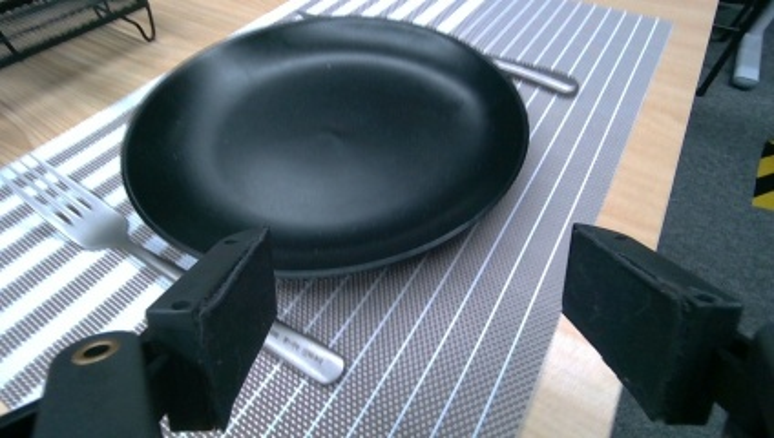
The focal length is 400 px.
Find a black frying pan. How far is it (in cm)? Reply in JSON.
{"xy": [334, 132], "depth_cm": 23.4}
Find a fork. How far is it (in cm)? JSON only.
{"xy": [68, 205], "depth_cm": 19.7}
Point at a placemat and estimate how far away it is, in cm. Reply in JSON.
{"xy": [439, 323], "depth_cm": 16.5}
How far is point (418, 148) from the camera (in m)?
0.22
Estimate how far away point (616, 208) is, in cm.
20.4
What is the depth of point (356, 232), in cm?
18.7
